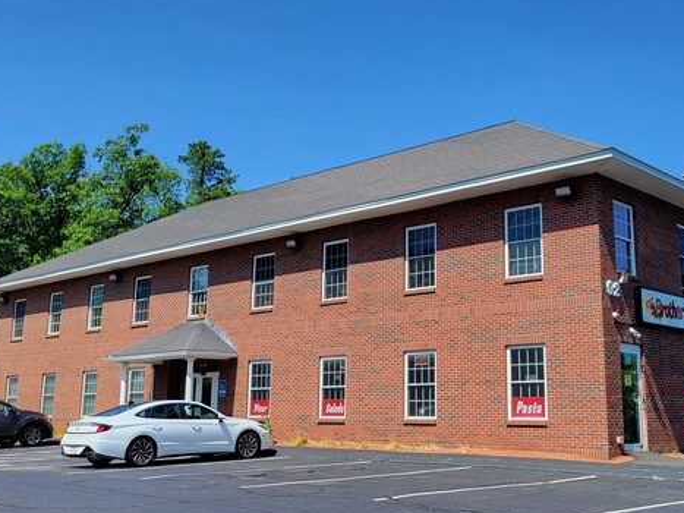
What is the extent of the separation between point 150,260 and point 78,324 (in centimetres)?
562

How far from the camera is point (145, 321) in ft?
96.7

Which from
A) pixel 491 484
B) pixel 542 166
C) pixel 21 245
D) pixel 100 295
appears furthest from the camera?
pixel 21 245

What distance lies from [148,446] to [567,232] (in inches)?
406

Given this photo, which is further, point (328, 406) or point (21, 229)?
point (21, 229)

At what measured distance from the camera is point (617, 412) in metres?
16.7

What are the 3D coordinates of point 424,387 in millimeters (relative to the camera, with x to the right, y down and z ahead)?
(2127, 3382, 20165)

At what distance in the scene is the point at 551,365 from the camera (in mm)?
17510

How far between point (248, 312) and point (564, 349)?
11.4 m

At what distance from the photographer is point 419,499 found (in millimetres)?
10442

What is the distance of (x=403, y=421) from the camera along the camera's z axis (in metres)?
20.4

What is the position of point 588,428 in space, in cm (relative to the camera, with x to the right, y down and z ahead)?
(532, 373, 1661)

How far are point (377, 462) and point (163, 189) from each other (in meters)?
43.0

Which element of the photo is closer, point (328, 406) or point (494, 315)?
point (494, 315)

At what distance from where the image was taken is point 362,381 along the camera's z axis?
70.8 ft

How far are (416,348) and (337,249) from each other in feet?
14.1

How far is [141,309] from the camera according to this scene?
29996 millimetres

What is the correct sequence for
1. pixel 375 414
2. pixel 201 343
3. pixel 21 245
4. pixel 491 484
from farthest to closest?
pixel 21 245 > pixel 201 343 > pixel 375 414 > pixel 491 484

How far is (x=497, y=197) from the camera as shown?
19.2m

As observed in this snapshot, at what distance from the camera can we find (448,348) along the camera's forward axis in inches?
771

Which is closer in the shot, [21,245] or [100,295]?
[100,295]

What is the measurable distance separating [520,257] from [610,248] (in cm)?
216

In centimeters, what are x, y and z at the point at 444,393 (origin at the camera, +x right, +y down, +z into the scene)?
(257, 343, 1951)
